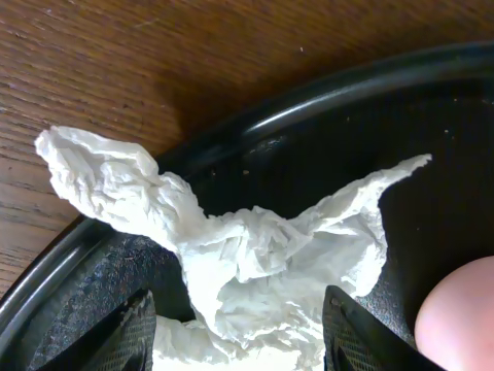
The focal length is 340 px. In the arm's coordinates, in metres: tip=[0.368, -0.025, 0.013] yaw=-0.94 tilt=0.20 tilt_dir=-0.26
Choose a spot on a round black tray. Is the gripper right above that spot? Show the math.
Round black tray: at (465, 103)
Going straight down, the gripper lands at: (238, 304)
Error right in the image ≈ 0.077 m
Error up in the image ≈ 0.054 m
Image right, in the arm's axes = (cos(yaw), sin(yaw)) = (cos(-0.94), sin(-0.94)) = (0.590, -0.808)
Image up, in the arm's axes = (-sin(yaw), cos(yaw)) = (0.808, 0.590)
Move = error right × image right + error up × image up = 0.077 × (0.590, -0.808) + 0.054 × (0.808, 0.590) = (0.089, -0.030) m
Goal = tip + move = (0.368, -0.025) + (0.089, -0.030) = (0.457, -0.055) m
Length of the move = √(0.089² + (-0.030)²) = 0.094 m
Lined up (within 0.02 m)? 0.094 ≥ 0.02, so no
